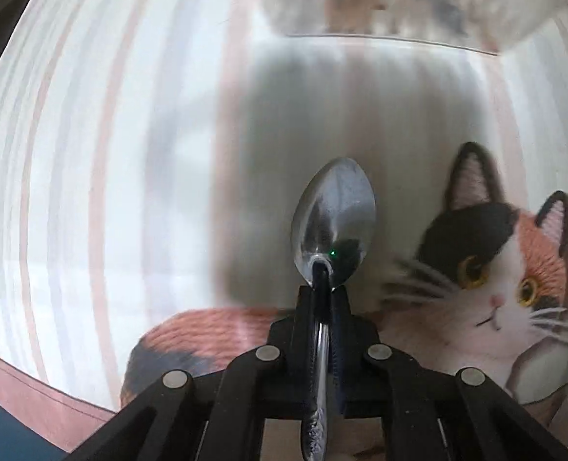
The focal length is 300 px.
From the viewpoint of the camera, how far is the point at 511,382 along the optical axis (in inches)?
4.53

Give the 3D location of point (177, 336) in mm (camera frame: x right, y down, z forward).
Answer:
(-53, 52, 135)

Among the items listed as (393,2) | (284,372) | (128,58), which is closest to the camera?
(284,372)

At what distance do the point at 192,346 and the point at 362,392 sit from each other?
93 mm

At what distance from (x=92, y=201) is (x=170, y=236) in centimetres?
5.8

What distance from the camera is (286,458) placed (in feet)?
0.417

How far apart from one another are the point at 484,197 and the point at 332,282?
0.086 m

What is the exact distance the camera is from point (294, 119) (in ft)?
0.438

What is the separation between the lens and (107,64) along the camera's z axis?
149mm

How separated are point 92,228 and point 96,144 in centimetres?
4.8

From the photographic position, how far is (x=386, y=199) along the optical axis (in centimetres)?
12.8

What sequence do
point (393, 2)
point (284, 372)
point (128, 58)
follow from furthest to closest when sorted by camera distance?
point (128, 58), point (393, 2), point (284, 372)

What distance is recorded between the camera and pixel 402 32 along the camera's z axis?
0.413 feet

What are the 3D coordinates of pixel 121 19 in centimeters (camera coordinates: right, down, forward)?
(-12.1, -14.5, 15.0)

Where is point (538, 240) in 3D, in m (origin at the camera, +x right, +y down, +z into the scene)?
(0.133, 0.007, 0.116)

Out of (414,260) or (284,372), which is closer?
(284,372)

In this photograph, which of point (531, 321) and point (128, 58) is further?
point (128, 58)

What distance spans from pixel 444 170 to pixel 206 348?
14.1 centimetres

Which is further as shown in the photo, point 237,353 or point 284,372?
point 237,353

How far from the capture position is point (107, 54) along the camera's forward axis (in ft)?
0.490

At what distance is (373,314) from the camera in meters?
0.126

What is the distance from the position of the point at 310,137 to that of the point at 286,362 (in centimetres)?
9.7

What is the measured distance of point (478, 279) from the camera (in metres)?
0.120
